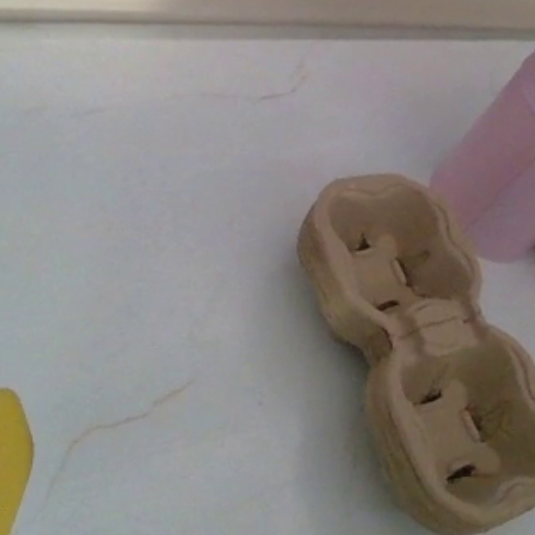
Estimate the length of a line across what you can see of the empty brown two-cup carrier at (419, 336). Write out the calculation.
Real size ≈ 21.4 cm
Edges: (340, 178), (510, 518)
Apparent size = √((510 - 340)² + (518 - 178)²) = 380 px
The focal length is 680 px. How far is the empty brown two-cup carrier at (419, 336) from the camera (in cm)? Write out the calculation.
Depth = focal length × real size / apparent size = 680 × 21.4 / 380 = 38.3 cm
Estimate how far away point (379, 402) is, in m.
0.36
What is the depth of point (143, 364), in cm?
38.6
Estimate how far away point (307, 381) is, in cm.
42.1
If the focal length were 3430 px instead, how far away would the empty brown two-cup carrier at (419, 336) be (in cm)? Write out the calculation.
Depth = focal length × real size / apparent size = 3430 × 21.4 / 380 = 193.2 cm
